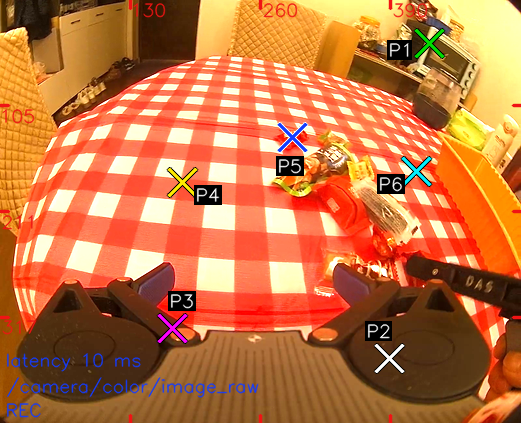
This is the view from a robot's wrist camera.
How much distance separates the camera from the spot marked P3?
Around 6.3 centimeters.
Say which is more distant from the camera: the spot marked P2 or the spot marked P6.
I think the spot marked P6.
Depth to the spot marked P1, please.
Maybe 76.8 centimeters.
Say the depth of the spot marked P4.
The camera is 22.7 centimeters from the spot marked P4.
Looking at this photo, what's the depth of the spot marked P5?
About 28.5 centimeters from the camera.
